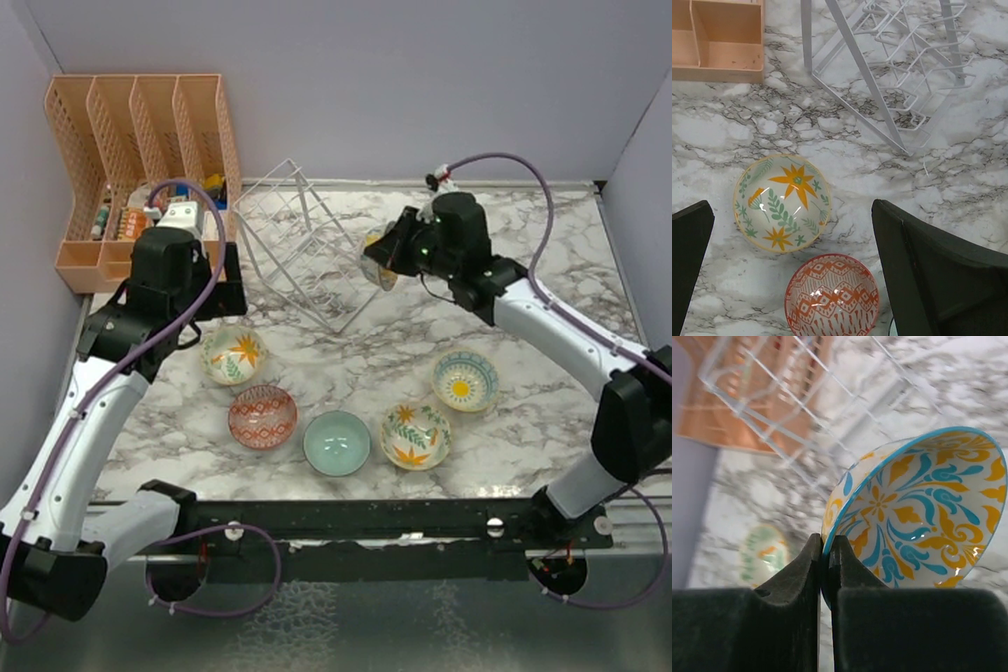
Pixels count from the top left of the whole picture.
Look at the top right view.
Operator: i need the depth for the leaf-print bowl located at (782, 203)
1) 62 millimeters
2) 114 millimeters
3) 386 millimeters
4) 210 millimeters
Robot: 3
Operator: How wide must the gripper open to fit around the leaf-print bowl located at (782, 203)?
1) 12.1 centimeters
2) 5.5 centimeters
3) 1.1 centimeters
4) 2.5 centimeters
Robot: 1
